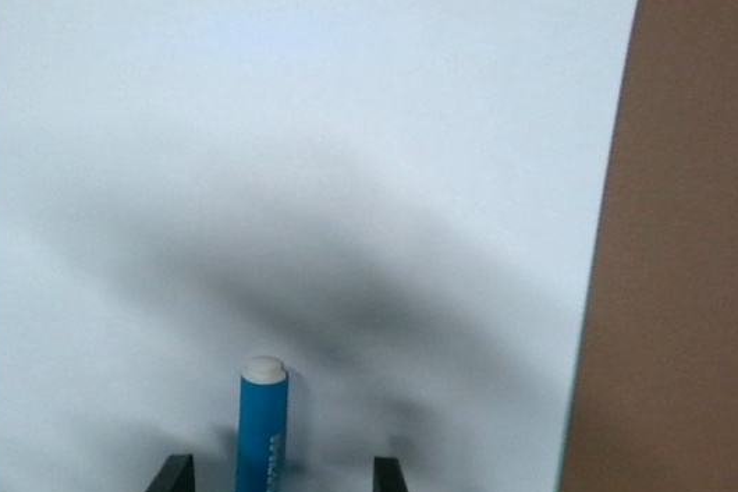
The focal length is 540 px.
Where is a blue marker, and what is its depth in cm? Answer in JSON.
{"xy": [258, 491], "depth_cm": 18.9}
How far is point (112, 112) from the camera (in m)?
0.183
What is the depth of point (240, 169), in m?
0.183
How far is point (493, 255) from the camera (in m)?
0.183
